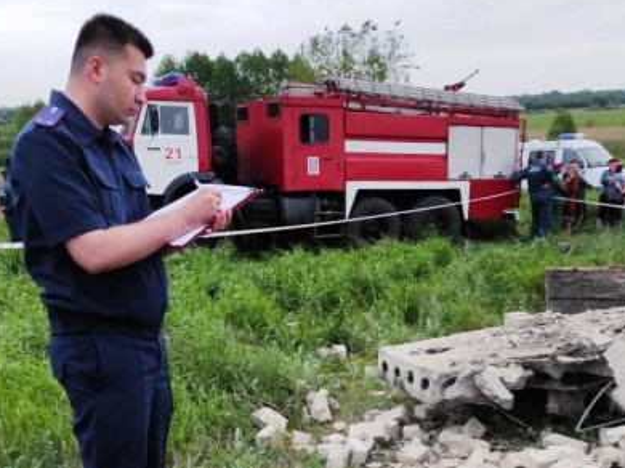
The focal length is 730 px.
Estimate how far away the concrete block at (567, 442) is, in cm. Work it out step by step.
Endpoints: (540, 438), (589, 445)
Real size ≈ 24.2 cm
Size in pixels = √((589 − 540)² + (445 − 438)²) = 49 px
Depth = focal length × real size ÷ size in pixels = 730 × 24.2 ÷ 49 = 360.5 cm
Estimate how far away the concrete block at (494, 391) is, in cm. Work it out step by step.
Endpoints: (480, 371), (509, 410)
Real size ≈ 24.7 cm
Size in pixels = √((509 − 480)² + (410 − 371)²) = 49 px
Depth = focal length × real size ÷ size in pixels = 730 × 24.7 ÷ 49 = 368.0 cm
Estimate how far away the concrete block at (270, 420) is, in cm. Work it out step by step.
Endpoints: (252, 413), (287, 423)
Real size ≈ 20.6 cm
Size in pixels = √((287 − 252)² + (423 − 413)²) = 36 px
Depth = focal length × real size ÷ size in pixels = 730 × 20.6 ÷ 36 = 417.7 cm
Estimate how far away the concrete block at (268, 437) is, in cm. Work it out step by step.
Endpoints: (254, 436), (282, 436)
Real size ≈ 14.2 cm
Size in pixels = 282 − 254 = 28 px
Depth = focal length × real size ÷ size in pixels = 730 × 14.2 ÷ 28 = 370.2 cm
